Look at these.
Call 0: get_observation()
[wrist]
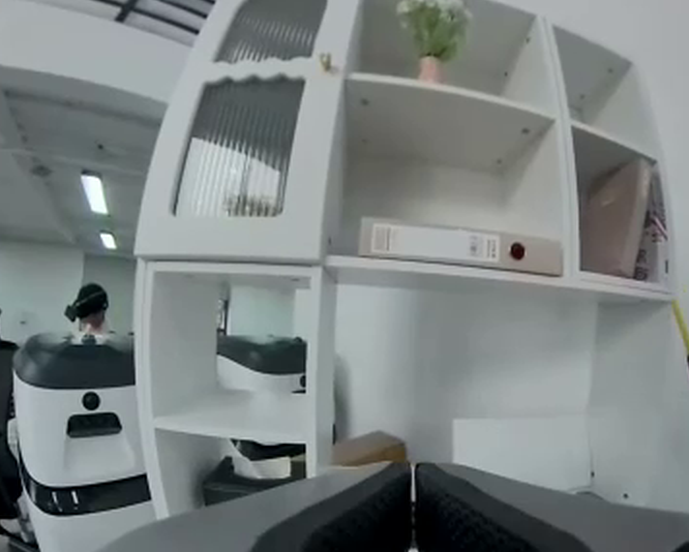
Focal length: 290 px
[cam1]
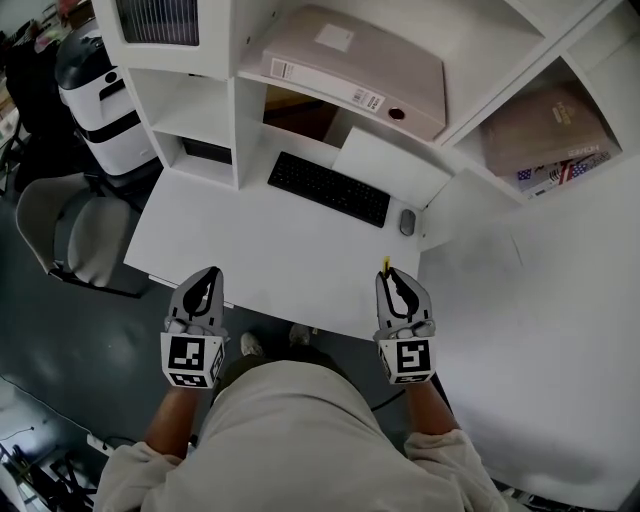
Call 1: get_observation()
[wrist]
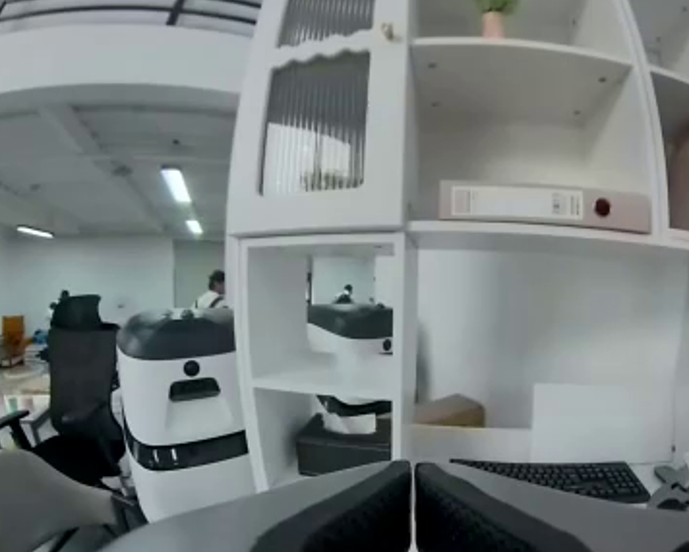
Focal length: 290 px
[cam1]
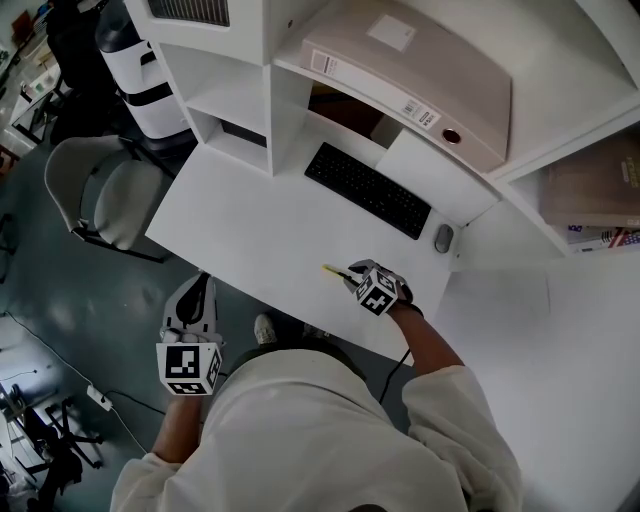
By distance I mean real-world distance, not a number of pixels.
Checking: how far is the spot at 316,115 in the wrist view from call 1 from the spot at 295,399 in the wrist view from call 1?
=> 0.555 m
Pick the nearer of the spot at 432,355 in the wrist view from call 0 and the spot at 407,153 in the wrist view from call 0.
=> the spot at 407,153 in the wrist view from call 0
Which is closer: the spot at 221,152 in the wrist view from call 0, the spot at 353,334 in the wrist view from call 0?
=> the spot at 221,152 in the wrist view from call 0
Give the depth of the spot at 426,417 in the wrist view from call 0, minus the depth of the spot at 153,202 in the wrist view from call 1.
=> -2.843 m
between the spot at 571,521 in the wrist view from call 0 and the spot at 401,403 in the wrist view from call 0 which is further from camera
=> the spot at 401,403 in the wrist view from call 0
